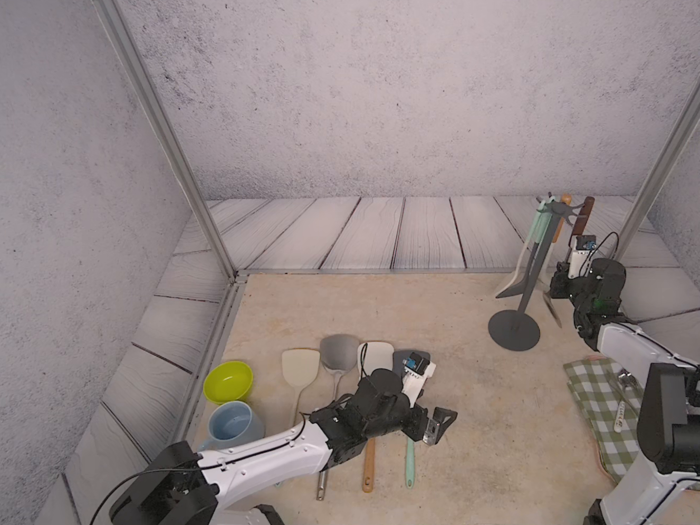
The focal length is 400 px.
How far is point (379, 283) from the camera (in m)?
1.213
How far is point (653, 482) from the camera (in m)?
0.536
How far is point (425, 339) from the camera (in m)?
1.073
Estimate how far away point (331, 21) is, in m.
0.779
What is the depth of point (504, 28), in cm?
79.0
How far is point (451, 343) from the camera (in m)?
1.067
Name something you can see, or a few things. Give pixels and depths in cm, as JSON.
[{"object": "lime green bowl", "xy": [228, 381], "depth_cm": 97.8}]
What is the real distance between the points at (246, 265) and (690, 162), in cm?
122.5
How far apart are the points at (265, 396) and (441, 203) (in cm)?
68.0
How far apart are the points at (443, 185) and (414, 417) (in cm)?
62.6
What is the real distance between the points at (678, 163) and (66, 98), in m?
1.262
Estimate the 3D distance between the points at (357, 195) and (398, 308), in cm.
33.4
